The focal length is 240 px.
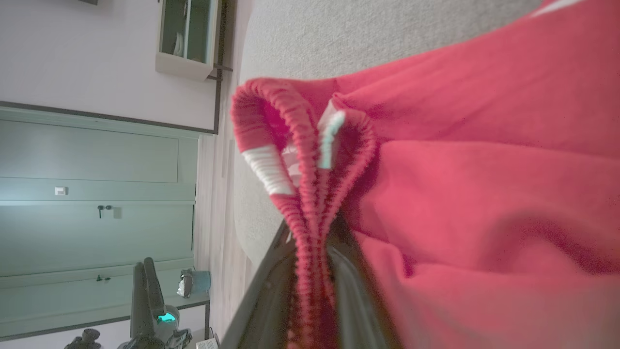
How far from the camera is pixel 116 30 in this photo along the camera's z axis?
1.676 m

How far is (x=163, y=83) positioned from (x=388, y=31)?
2.292 metres

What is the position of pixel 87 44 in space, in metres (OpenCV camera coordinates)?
(-1.588, -1.065, 1.612)

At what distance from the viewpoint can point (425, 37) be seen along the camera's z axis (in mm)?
124

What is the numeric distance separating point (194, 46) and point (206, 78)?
0.279m

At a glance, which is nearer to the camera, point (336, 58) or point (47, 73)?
point (336, 58)

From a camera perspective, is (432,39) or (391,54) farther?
(391,54)

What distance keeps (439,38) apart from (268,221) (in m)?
0.282

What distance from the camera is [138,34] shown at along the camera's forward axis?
174.3 cm

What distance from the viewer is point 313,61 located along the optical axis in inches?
8.83

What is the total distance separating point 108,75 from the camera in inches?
67.43

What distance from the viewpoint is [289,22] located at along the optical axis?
0.279 metres

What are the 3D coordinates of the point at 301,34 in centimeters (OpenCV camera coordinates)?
(-0.9, -16.8, 24.9)

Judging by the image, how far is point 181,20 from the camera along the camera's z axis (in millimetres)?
1734

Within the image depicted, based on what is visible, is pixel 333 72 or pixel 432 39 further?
pixel 333 72

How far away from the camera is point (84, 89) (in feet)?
5.465

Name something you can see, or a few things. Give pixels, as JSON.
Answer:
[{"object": "elastic waistband", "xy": [300, 194]}]

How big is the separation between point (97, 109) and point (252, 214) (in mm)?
2050
